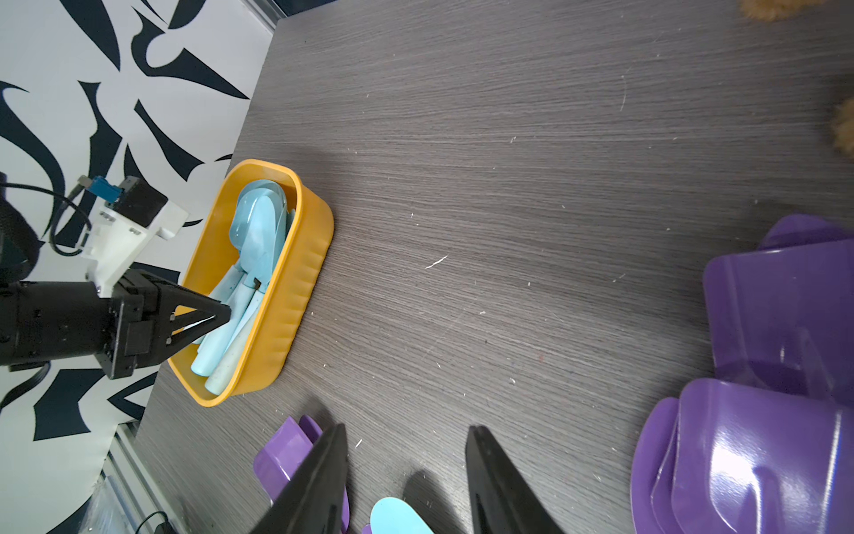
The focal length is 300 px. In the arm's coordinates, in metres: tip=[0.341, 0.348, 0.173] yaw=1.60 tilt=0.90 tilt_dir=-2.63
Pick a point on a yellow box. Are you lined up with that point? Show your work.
Yellow box: at (309, 236)
Where the gripper would land, going straight down: (518, 400)
Error right in the image ≈ -0.186 m
Error up in the image ≈ 0.143 m
Image right, in the arm's axes = (cos(yaw), sin(yaw)) = (cos(1.60), sin(1.60)) = (-0.029, 1.000)
Image up, in the arm's axes = (-sin(yaw), cos(yaw)) = (-1.000, -0.029)
Move = error right * image right + error up * image up = -0.186 * (-0.029, 1.000) + 0.143 * (-1.000, -0.029) = (-0.138, -0.190) m
Goal = tip + move = (0.341, 0.348) + (-0.138, -0.190) = (0.203, 0.158) m
Distance to move = sqrt((-0.138)^2 + (-0.190)^2) = 0.235 m
Lined up (within 0.02 m)? 0.235 >= 0.02, so no
